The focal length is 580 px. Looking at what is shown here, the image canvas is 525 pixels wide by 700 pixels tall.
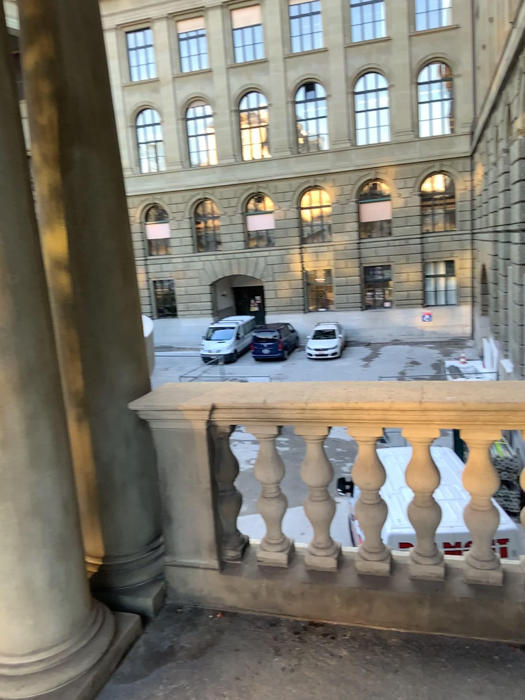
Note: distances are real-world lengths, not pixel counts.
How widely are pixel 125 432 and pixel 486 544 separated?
164 centimetres

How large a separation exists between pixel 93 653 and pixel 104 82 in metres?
2.35

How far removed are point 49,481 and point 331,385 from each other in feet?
3.78

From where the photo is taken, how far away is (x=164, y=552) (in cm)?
283

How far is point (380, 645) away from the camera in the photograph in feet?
7.72

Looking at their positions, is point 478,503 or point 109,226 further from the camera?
point 109,226

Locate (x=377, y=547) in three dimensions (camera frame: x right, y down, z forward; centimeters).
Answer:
(51, 90, 254)

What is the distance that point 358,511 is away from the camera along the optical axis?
2.52m

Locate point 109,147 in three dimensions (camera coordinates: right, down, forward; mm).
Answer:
(-676, -866, 2578)

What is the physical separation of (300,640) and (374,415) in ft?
3.26

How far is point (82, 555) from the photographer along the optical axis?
2309 mm

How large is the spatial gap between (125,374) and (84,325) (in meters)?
0.29

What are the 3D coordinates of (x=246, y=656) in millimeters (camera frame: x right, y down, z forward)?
(-61, 1267, 2338)

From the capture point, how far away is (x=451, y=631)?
7.77 ft

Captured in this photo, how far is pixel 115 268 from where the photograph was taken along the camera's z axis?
2.61 meters

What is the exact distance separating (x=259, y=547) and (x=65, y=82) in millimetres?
2209

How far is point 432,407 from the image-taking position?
89.1 inches

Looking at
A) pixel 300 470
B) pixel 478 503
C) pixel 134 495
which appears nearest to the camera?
pixel 478 503

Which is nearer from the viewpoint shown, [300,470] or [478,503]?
[478,503]

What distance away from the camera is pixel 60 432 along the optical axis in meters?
2.14

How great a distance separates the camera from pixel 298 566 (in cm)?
260

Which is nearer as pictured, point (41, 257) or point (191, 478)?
point (41, 257)

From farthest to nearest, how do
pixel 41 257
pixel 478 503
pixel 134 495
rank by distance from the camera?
pixel 134 495
pixel 478 503
pixel 41 257
